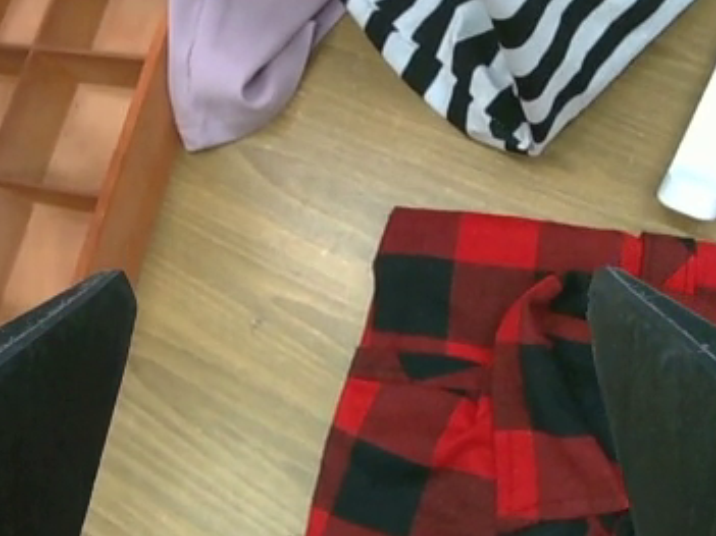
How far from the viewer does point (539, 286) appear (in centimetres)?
36.6

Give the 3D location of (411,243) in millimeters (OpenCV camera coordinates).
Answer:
(27, -13, 405)

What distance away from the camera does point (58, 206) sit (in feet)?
1.63

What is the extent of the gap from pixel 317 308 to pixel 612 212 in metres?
0.16

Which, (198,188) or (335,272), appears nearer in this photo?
(335,272)

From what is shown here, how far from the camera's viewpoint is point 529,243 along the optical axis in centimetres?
38.9

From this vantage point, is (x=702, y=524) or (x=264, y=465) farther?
(x=264, y=465)

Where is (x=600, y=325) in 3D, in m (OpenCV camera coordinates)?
(0.043, 0.010, 0.141)

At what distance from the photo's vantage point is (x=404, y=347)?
0.40 meters

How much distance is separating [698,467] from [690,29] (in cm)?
37.3

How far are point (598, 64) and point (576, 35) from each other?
0.113 ft

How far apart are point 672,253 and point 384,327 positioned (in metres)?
0.14

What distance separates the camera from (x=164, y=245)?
0.47 metres

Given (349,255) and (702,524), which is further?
(349,255)

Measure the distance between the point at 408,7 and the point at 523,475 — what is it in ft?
0.86

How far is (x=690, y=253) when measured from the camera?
361 mm

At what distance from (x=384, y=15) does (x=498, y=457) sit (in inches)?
9.96

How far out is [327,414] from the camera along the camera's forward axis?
42.2cm

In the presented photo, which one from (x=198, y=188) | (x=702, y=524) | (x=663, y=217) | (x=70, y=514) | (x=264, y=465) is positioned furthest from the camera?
(x=198, y=188)

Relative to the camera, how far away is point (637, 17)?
37.2 centimetres

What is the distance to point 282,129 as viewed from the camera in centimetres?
47.0

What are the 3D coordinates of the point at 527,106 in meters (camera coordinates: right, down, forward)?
(0.077, -0.073, 0.356)

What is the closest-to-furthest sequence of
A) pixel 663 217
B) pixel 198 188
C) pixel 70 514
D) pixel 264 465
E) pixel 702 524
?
pixel 702 524 → pixel 70 514 → pixel 663 217 → pixel 264 465 → pixel 198 188
